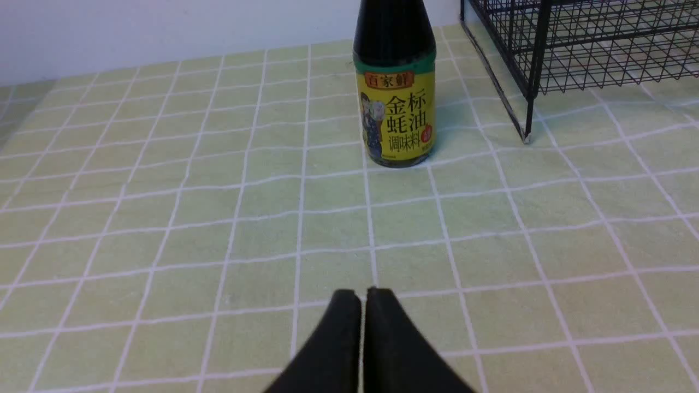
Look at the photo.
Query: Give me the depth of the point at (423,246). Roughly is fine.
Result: 311 mm.
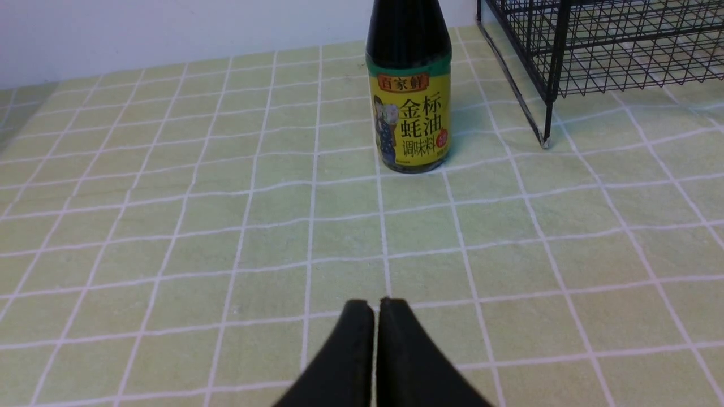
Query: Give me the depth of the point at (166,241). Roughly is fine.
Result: 348 mm.
